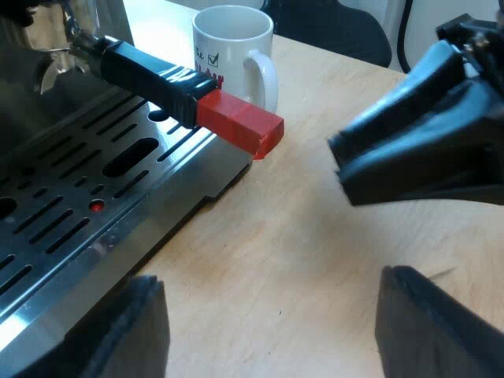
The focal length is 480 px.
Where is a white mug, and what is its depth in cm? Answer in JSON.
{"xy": [230, 64], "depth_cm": 46.9}
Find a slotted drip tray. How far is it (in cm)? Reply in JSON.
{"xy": [65, 190], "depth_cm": 34.8}
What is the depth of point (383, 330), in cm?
11.6
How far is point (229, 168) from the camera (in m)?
0.419
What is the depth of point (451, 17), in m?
1.265
